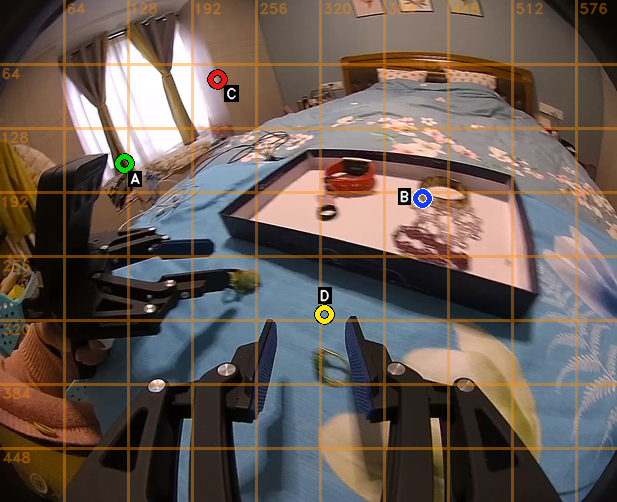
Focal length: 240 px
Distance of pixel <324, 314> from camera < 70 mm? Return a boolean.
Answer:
false
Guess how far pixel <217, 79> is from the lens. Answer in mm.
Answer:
1703
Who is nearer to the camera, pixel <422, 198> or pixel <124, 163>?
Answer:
pixel <422, 198>
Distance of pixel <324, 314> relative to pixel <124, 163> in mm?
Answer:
2452
